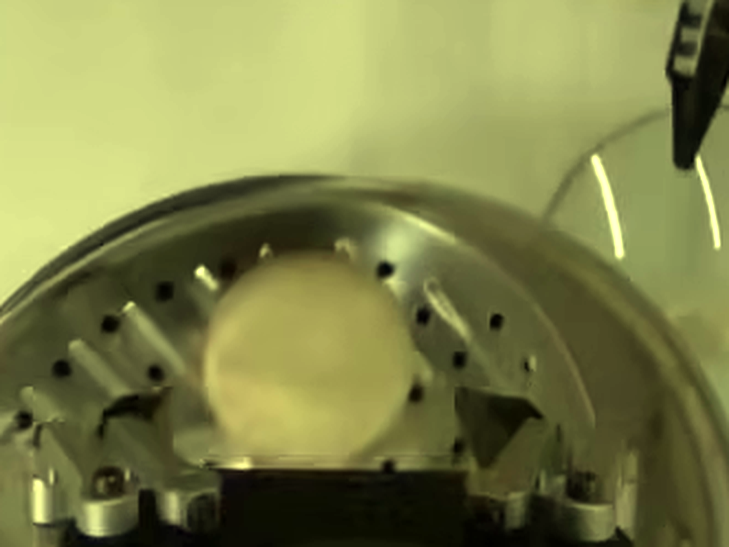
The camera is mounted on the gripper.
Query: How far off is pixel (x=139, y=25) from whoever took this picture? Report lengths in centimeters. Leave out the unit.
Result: 38.4
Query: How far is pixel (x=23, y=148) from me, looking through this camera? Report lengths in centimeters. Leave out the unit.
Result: 37.1
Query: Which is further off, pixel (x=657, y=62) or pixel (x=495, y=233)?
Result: pixel (x=657, y=62)
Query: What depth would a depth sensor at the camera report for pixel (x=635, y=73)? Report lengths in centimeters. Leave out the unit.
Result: 49.6
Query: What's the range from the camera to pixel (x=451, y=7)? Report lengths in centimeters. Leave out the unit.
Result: 44.6
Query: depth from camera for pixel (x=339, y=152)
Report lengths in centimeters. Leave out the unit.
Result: 43.3
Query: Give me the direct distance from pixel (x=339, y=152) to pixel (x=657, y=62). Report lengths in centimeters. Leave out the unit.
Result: 23.5
